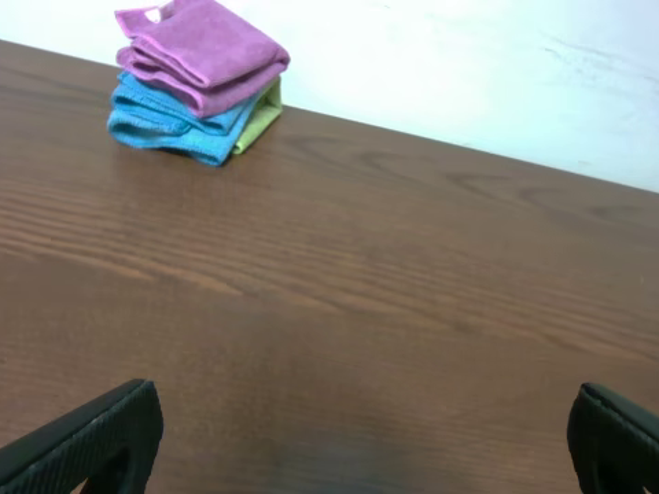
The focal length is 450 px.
The along-axis distance from the fingertips to the purple cloth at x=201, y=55 works out to 371 mm.
The side offset from the fingertips to the purple cloth works out to 148 mm left.
In the wrist camera frame, the gripper points at the purple cloth by going up.
